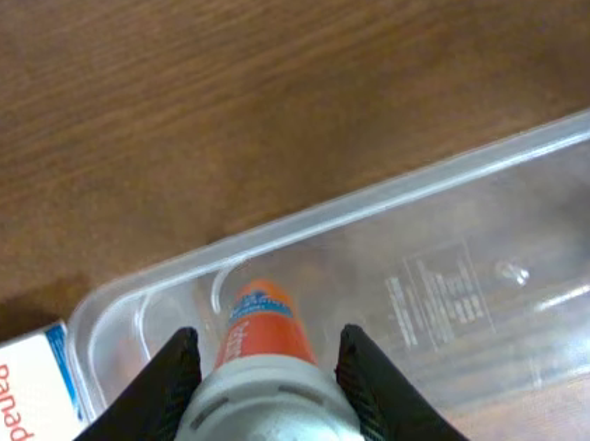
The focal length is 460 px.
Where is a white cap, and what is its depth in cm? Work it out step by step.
Pixel: (268, 399)
Edges: (192, 398), (344, 398)
Size in the image = 344 - 192 = 152 px
Actual size ≈ 2.5 cm
Depth = focal length · actual size / size in the image = 460 · 2.5 / 152 = 7.6 cm
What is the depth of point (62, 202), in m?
0.23
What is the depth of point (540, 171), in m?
0.21
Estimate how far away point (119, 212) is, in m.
0.23
